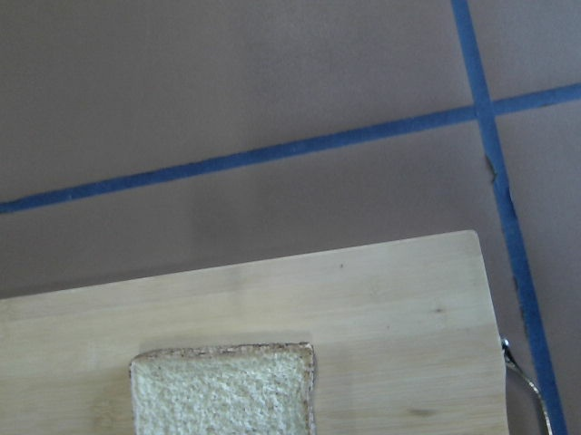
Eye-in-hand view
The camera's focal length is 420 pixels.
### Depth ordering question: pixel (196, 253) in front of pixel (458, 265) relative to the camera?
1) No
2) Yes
1

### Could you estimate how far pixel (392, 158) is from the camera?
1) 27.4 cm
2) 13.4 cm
1

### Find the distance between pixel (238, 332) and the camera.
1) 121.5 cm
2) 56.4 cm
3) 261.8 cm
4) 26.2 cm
4

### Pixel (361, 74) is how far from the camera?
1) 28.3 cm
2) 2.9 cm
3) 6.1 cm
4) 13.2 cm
1

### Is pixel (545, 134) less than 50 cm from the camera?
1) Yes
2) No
1

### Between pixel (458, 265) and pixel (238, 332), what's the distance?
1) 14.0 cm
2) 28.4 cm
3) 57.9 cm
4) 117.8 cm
1

